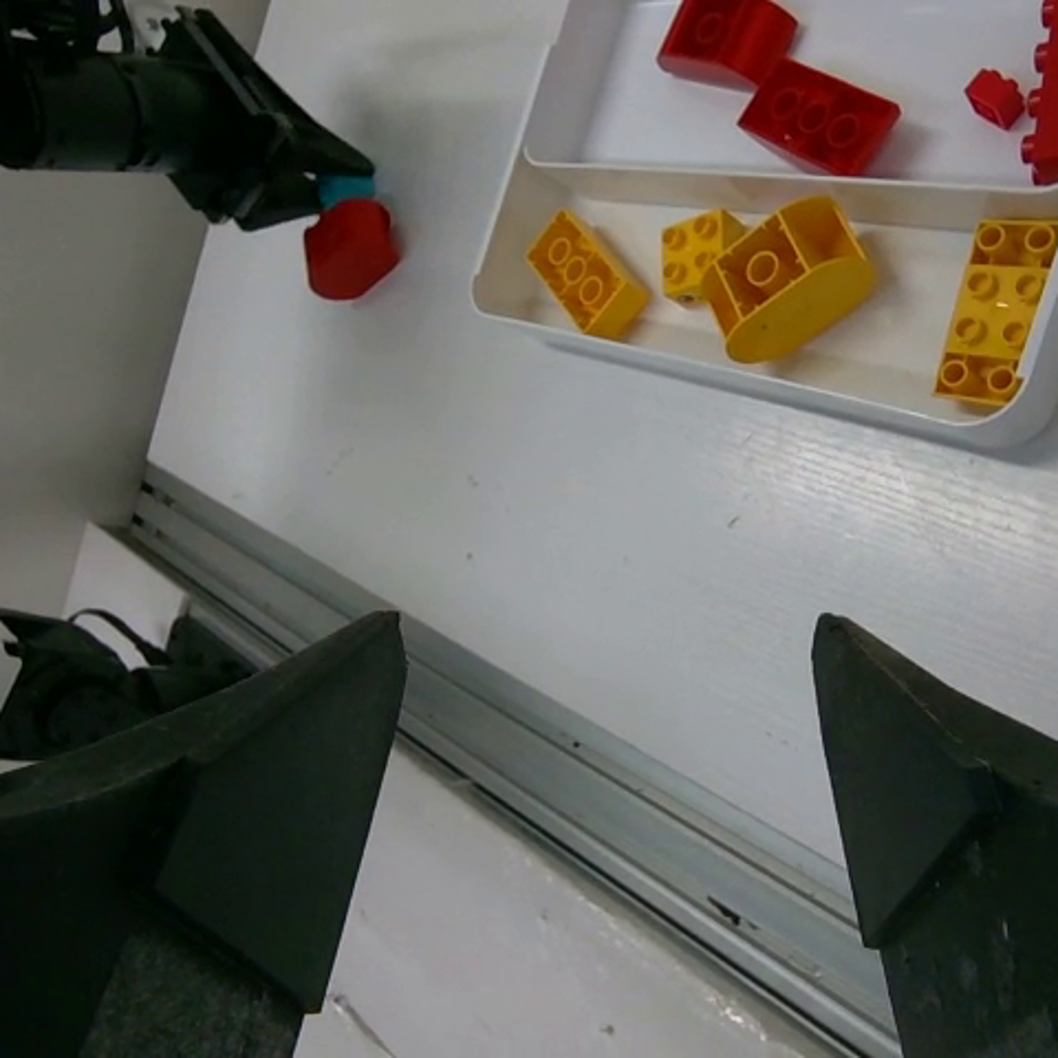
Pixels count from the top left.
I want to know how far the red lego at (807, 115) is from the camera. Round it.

13 inches

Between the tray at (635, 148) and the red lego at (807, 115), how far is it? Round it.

4 inches

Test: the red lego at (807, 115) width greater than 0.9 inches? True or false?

true

